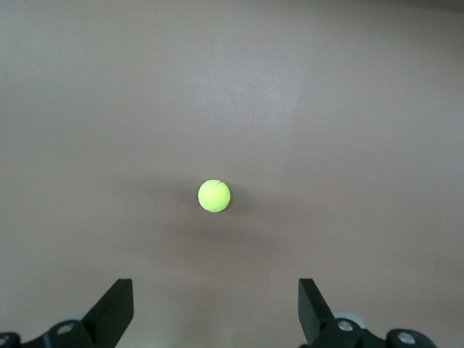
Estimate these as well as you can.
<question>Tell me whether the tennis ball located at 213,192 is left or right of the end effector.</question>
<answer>Left</answer>
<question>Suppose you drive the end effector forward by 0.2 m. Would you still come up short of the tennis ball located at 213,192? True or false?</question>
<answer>True</answer>
